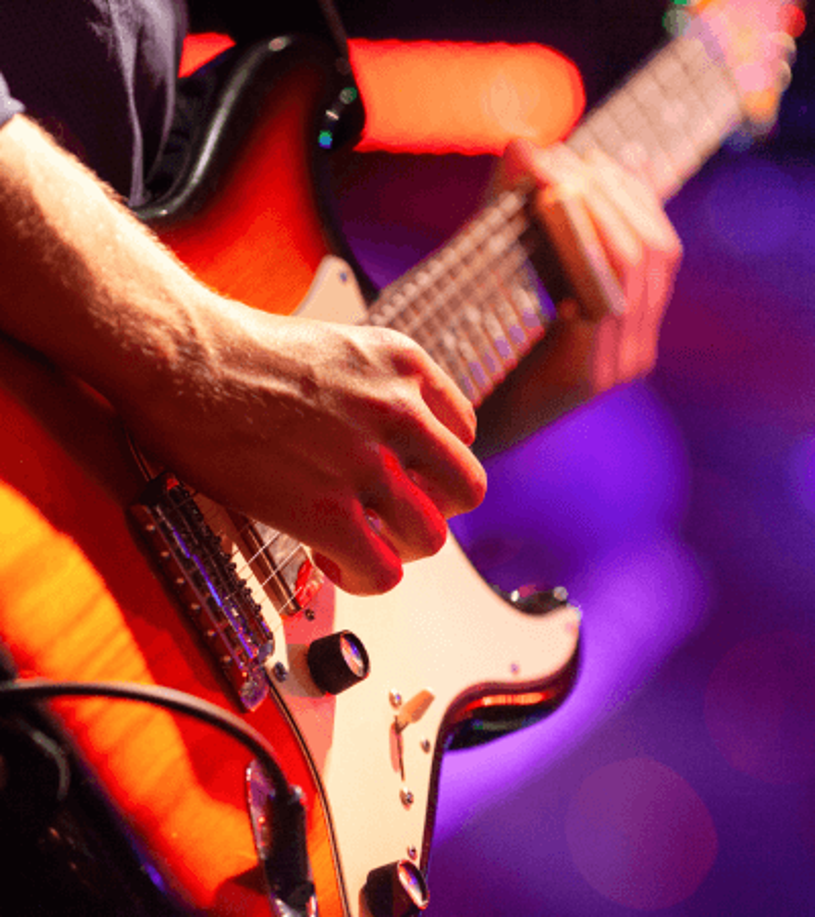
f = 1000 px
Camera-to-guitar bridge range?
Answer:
37.2 cm from the camera.
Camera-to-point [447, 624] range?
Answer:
51.5 cm from the camera.
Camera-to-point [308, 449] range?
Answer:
37.2 cm from the camera.
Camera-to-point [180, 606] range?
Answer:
36.6 cm from the camera.
